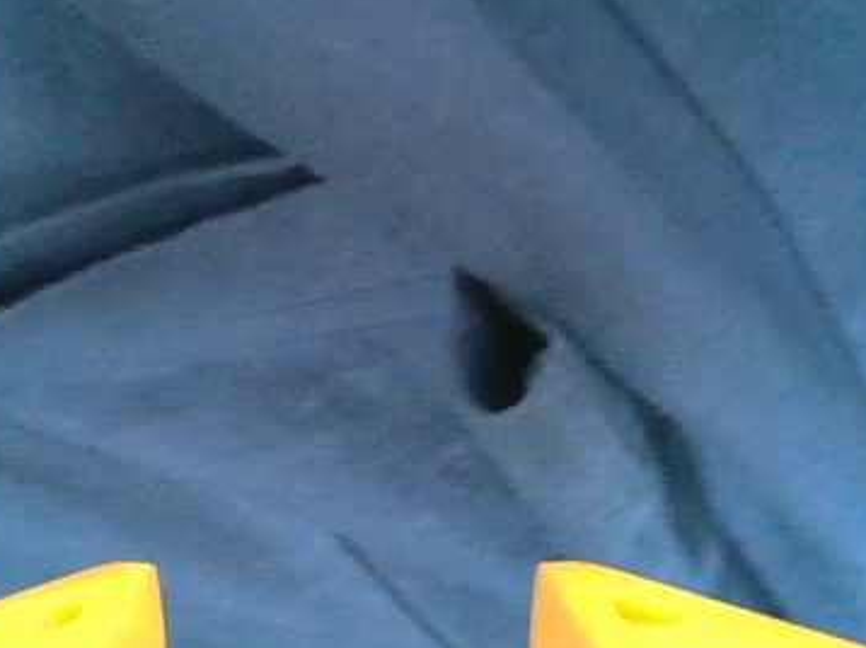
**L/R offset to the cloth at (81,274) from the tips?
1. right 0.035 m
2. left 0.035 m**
2.

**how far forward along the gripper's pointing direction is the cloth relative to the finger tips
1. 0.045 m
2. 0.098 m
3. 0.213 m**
1.

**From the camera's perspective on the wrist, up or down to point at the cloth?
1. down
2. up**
2.

